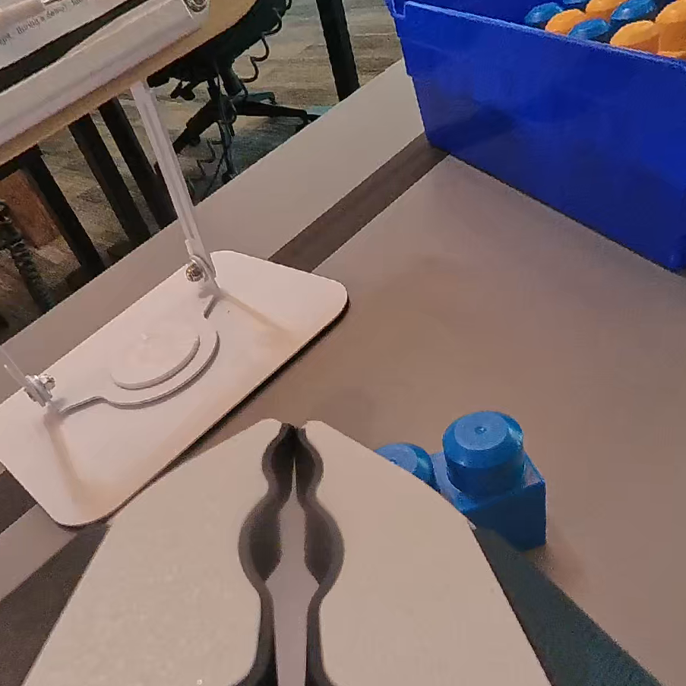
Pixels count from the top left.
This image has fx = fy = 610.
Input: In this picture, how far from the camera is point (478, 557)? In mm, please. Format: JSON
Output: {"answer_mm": 87}
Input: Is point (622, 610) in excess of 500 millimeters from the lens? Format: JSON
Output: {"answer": false}
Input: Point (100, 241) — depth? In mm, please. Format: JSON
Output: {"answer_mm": 2463}
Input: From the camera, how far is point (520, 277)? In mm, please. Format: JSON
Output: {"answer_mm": 373}
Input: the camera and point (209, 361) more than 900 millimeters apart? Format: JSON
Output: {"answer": false}
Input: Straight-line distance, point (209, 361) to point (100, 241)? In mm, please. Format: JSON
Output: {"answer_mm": 2290}
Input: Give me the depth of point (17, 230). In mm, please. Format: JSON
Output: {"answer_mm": 2708}
